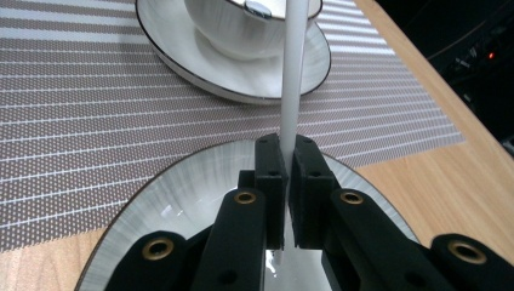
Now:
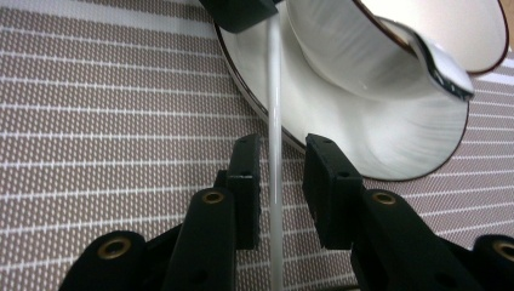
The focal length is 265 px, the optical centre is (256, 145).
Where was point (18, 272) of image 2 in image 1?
[28, 180]
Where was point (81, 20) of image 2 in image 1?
[50, 40]
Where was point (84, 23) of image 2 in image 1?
[52, 41]
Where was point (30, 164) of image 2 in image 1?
[27, 122]
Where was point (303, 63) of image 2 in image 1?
[213, 50]
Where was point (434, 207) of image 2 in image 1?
[331, 129]
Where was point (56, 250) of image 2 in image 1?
[52, 168]
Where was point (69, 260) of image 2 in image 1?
[62, 173]
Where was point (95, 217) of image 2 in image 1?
[76, 148]
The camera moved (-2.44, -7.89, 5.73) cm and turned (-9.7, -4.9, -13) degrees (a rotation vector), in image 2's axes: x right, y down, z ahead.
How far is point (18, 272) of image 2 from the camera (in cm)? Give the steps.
In image 1: (28, 180)
Lens distortion: small
With the camera's turn undone = (28, 180) rotated by (9.7, 4.9, 13) degrees = (66, 88)
Shift in y = 88 - 272 = -184 px
Pixels from centre = 88 - 145 = -57 px
Depth = (focal length * move down - pixels from centre * move ahead) / shift = (265 * (-7.89) - (-57) * 5.73) / (-184) = (-2090.85 - (-326.61)) / (-184) = -1764.24 / (-184) = 9.6 cm
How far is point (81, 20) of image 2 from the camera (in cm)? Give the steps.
In image 1: (50, 40)
Lens distortion: small
With the camera's turn undone = (50, 40) rotated by (9.7, 4.9, 13) degrees = (100, -52)
Shift in y = -52 - 20 = -72 px
Pixels from centre = -52 - 145 = -197 px
Depth = (focal length * move down - pixels from centre * move ahead) / shift = (265 * (-7.89) - (-197) * 5.73) / (-72) = (-2090.85 - (-1128.81)) / (-72) = -962.04 / (-72) = 13.4 cm
